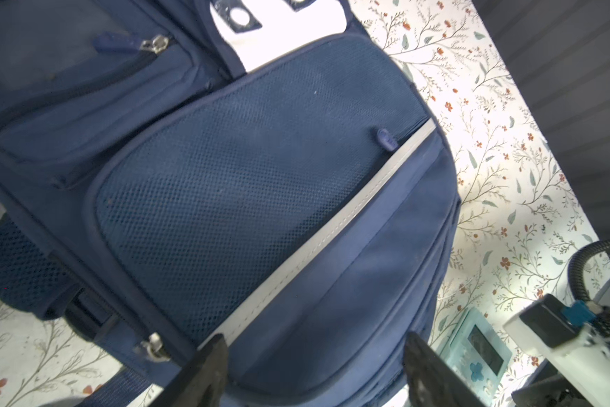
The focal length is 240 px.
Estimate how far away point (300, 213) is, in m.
0.141
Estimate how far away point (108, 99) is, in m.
0.132
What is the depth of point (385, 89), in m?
0.199
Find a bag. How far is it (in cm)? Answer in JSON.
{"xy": [263, 223], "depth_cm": 13.3}
